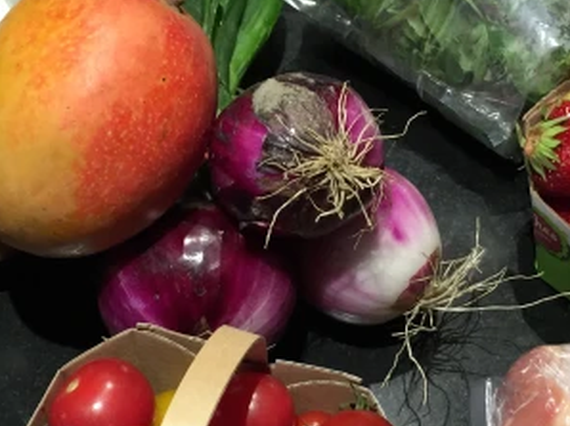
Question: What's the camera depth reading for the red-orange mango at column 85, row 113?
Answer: roughly 49.0cm

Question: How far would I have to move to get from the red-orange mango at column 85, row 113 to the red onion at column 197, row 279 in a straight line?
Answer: roughly 8.2cm

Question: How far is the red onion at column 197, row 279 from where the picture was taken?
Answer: roughly 53.4cm

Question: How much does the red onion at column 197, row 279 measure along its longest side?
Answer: roughly 7.4cm

